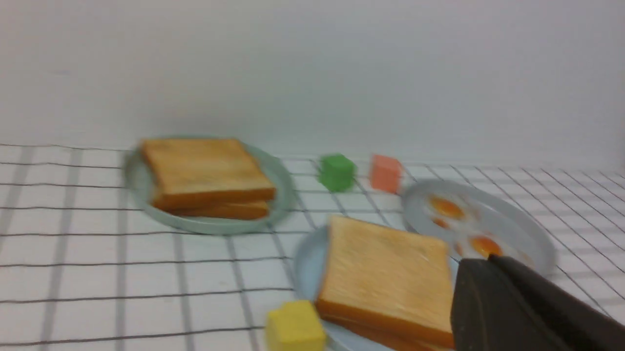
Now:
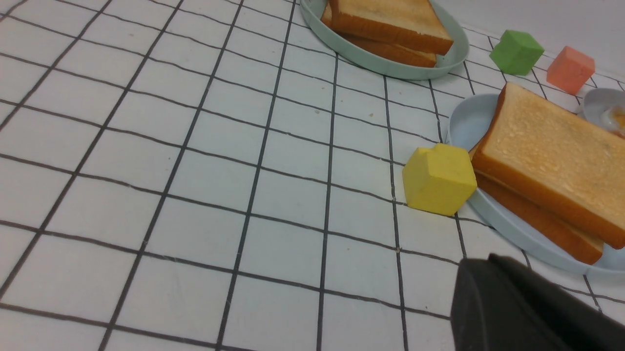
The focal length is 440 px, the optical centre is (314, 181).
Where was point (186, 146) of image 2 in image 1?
out of view
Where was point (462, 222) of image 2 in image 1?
out of view
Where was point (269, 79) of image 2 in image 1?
[112, 281]
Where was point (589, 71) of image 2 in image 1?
[397, 172]
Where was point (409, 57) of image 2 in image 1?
[245, 212]
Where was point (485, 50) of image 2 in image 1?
[311, 175]
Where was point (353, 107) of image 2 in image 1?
[203, 280]
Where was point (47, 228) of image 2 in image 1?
out of view
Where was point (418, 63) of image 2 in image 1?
[255, 214]
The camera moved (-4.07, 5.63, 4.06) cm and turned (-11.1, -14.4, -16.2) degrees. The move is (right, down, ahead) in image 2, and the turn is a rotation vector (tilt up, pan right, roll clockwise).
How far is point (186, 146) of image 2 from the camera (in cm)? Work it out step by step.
Same point in image 1: out of view, so can't triangulate
Depth by eye ~ 27.7 cm
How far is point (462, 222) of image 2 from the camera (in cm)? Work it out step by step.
Same point in image 1: out of view, so can't triangulate
Depth by eye ~ 31.3 cm
